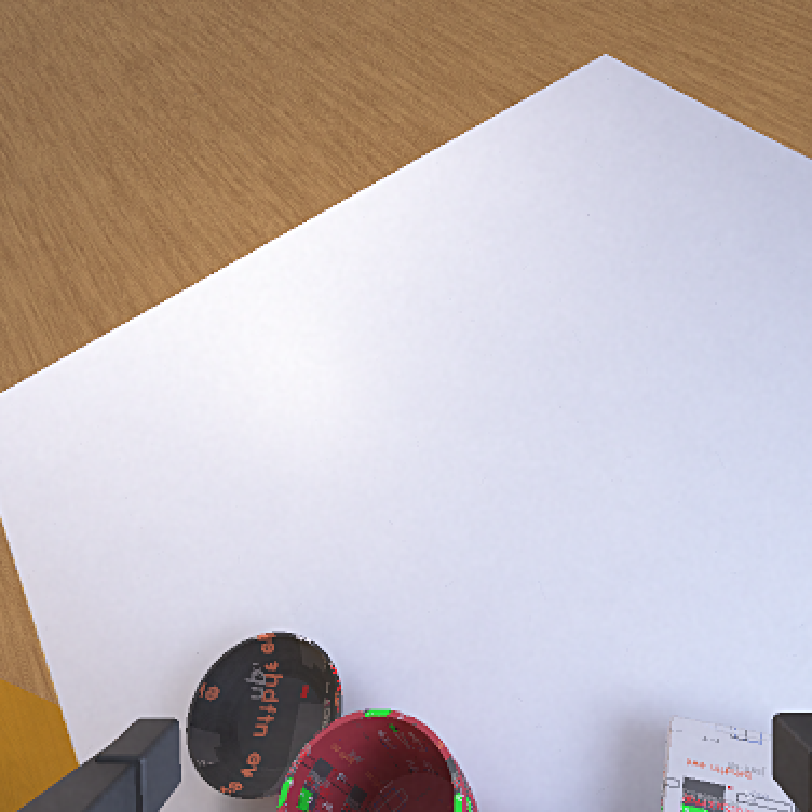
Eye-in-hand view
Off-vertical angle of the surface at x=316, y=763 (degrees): 1
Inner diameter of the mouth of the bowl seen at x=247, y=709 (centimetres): 10.5
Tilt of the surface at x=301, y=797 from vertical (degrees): 1
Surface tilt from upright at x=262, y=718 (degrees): 90
